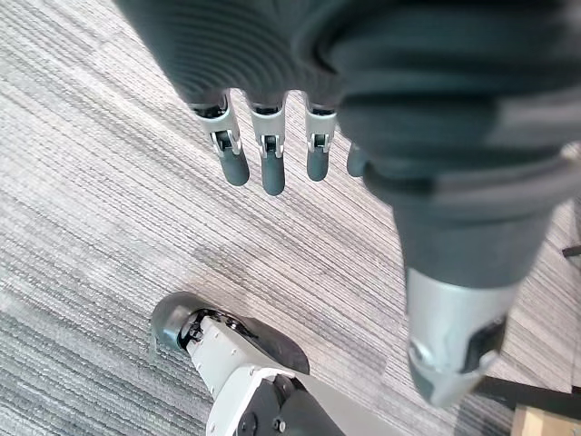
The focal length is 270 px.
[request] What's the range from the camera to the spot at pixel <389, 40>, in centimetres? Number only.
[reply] 4.3
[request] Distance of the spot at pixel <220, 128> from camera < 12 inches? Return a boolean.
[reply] true
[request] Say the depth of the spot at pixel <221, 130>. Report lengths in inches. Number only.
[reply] 5.1
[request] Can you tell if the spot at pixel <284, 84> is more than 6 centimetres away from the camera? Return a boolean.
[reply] true
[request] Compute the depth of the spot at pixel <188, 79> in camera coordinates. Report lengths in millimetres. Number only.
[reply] 79
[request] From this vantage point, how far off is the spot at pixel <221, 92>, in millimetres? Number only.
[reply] 89
